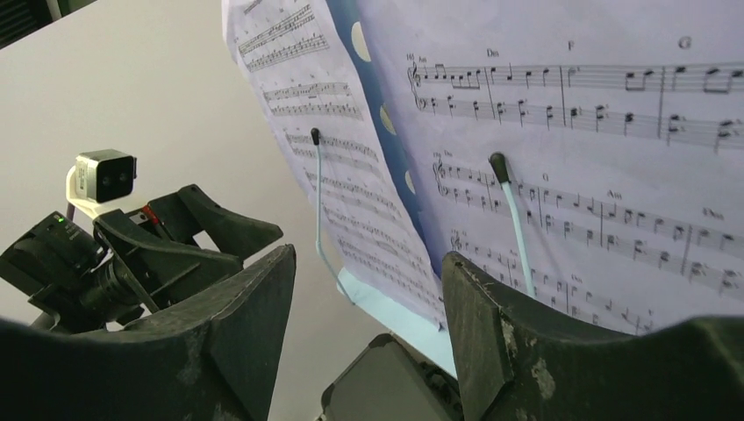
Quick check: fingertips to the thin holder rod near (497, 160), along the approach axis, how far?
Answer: 38 mm forward.
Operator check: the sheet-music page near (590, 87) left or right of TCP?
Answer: Confirmed: right.
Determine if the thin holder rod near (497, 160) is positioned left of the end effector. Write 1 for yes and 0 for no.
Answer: 0
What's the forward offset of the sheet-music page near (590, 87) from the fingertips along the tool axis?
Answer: About 24 mm along the axis.
